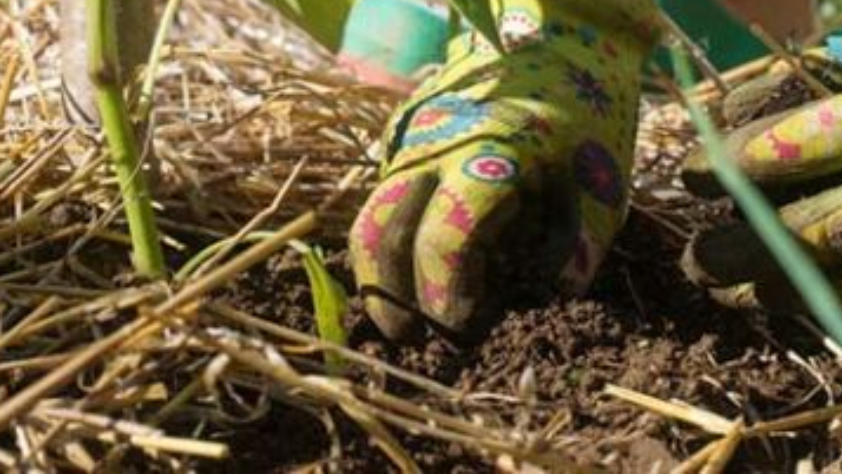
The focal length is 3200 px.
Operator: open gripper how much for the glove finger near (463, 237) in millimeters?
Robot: The glove finger near (463, 237) measures 27 millimetres across.
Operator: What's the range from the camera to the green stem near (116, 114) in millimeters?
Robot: The green stem near (116, 114) lies at roughly 1119 millimetres from the camera.
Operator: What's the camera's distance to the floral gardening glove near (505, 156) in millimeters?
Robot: The floral gardening glove near (505, 156) sits 1122 millimetres from the camera.
